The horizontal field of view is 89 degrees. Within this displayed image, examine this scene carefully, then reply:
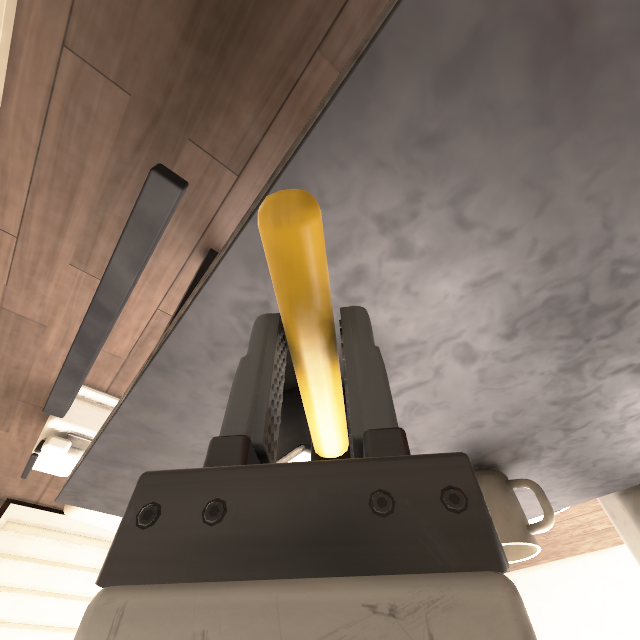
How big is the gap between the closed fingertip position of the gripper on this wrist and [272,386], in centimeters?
3.8

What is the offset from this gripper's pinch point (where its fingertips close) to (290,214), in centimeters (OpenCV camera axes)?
(-0.5, -2.9, -4.6)

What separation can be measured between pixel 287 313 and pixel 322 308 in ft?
0.037

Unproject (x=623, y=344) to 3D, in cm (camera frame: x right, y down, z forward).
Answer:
(27.6, 2.2, 29.7)

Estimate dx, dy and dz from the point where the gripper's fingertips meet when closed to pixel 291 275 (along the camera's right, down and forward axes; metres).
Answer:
(-0.005, -0.015, -0.036)

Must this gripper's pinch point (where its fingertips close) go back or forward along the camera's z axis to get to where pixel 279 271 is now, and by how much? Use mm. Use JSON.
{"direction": "back", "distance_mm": 36}

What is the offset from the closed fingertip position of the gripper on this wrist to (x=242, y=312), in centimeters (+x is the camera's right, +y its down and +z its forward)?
(-6.1, -0.8, 14.0)

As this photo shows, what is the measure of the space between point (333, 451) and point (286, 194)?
0.399 feet

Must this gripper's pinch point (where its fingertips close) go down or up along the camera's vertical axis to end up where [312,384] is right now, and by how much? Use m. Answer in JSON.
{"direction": "down", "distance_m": 0.023}

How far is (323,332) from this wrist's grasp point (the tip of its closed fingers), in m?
0.021

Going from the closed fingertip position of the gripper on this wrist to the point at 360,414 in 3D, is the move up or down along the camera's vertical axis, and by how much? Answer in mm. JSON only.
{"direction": "down", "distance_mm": 23}

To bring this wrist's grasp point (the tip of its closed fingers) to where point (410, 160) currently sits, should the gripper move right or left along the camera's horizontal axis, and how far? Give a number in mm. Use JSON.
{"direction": "right", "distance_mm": 58}

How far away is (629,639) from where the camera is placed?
266.2 centimetres

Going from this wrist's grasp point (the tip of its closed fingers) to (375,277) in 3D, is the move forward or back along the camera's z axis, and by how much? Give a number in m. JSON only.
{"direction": "forward", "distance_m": 0.119}

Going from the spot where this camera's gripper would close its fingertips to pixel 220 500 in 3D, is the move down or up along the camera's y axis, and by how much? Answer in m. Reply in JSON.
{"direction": "down", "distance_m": 0.033}

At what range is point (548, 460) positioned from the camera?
17.02 inches

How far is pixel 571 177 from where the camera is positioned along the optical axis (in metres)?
0.204

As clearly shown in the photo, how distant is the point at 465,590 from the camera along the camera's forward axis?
0.160ft

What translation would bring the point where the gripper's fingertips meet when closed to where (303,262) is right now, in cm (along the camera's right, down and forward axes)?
(-0.2, -1.8, -3.8)

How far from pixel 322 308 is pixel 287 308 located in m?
0.011
